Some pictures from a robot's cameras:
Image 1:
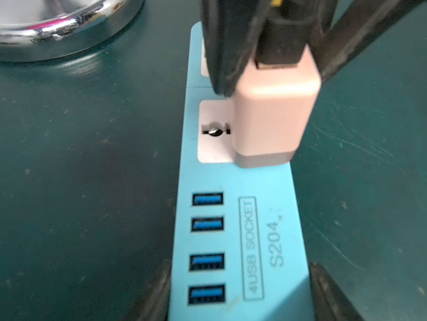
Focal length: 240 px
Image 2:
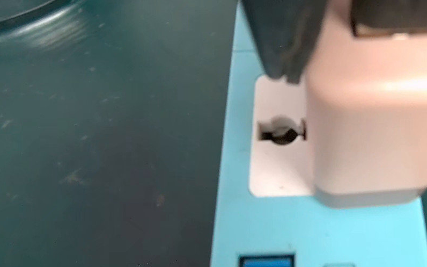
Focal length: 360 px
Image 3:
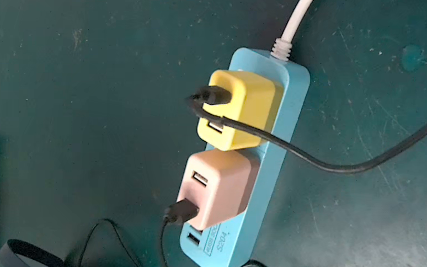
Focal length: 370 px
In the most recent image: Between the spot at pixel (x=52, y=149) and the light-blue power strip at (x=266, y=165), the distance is 12 inches.
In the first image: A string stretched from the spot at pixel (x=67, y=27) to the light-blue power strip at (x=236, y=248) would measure 7 inches.
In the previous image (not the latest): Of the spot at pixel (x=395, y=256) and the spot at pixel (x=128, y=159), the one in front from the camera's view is the spot at pixel (x=395, y=256).
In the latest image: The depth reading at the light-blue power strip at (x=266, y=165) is 10 inches.
